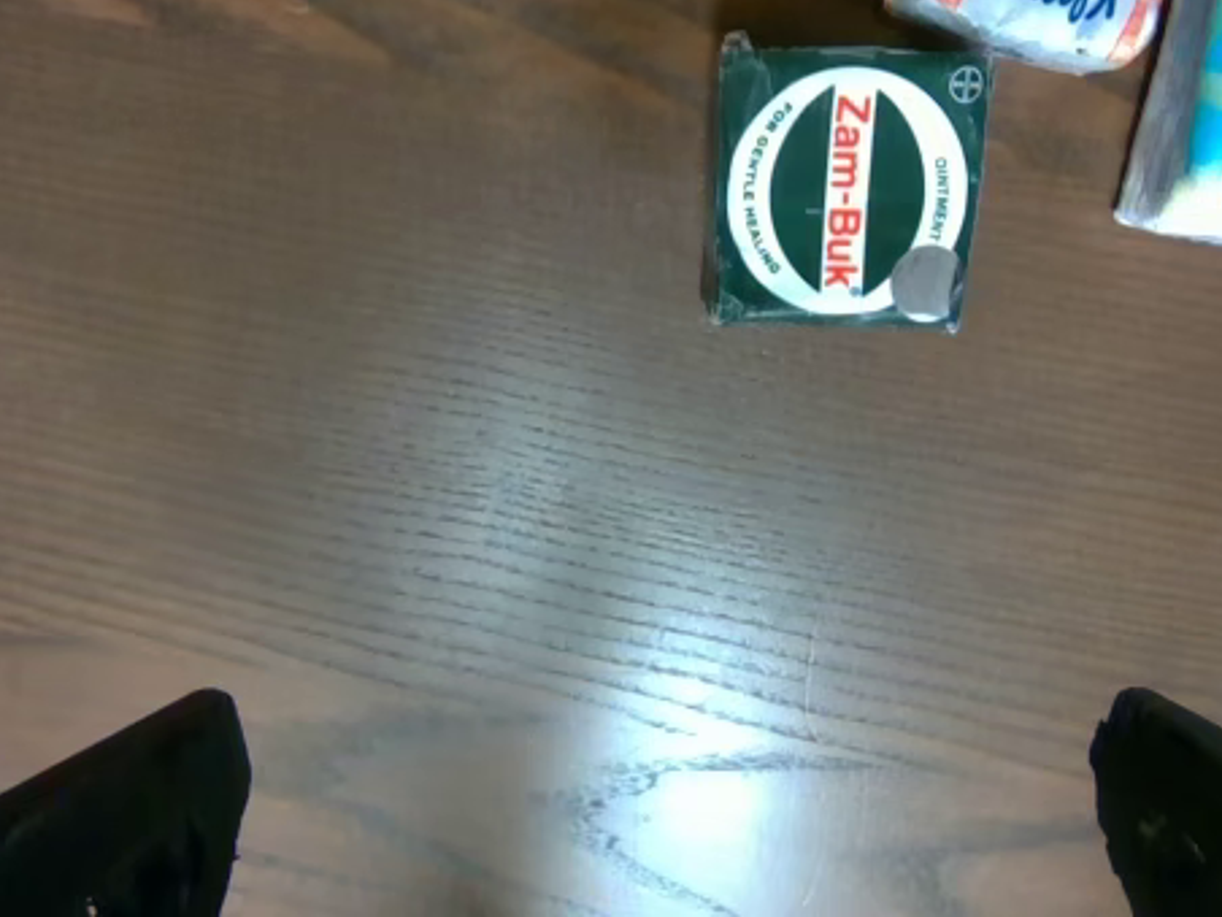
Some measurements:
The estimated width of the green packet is 60 mm.
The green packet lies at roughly 199 mm from the camera.
